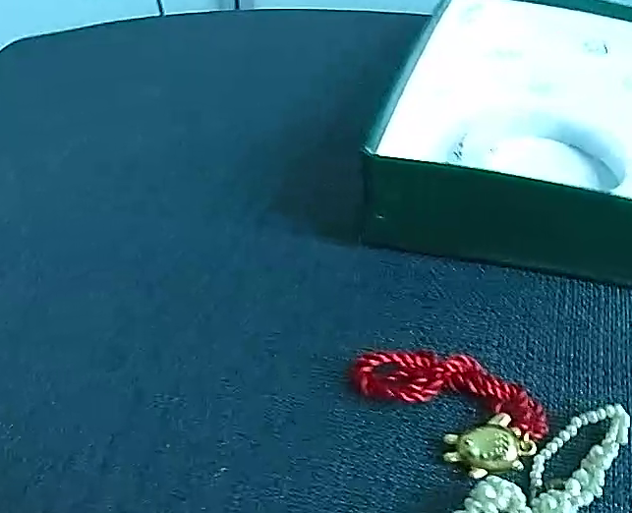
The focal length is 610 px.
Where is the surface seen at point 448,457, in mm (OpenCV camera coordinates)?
(31, 48, 136)

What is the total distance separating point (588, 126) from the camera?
25.2cm

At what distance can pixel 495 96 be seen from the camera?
273 mm

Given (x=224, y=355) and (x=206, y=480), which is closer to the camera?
(x=206, y=480)

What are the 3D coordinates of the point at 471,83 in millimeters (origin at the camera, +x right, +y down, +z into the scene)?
(71, -88, 286)

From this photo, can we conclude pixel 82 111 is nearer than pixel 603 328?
No

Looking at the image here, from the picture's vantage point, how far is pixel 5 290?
210mm

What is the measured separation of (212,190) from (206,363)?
8.5cm

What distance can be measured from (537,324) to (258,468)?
0.090m

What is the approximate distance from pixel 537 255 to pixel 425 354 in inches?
2.04

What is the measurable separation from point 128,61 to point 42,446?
266mm

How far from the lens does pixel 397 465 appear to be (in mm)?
139

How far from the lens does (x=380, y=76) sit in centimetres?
29.8

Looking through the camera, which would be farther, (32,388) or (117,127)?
(117,127)

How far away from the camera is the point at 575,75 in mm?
294

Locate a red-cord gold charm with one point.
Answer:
(486, 447)

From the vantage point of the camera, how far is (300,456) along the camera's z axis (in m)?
0.144

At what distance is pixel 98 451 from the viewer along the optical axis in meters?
0.153
